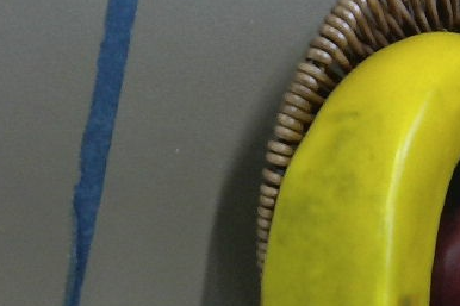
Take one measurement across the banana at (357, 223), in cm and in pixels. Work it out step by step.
Physical size ≈ 4.2 cm
Endpoints: (278, 200), (433, 246)
Size in pixels = sqrt((433 - 278)^2 + (246 - 200)^2) = 162 px
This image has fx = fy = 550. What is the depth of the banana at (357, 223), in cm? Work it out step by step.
Distance from the camera = focal length * physical size / size in pixels = 550 * 4.2 / 162 = 14.3 cm
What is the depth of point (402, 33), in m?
0.187
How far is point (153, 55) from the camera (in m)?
0.197
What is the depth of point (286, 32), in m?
0.203
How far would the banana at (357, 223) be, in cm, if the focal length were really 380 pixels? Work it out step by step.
Distance from the camera = focal length * physical size / size in pixels = 380 * 4.2 / 162 = 9.9 cm
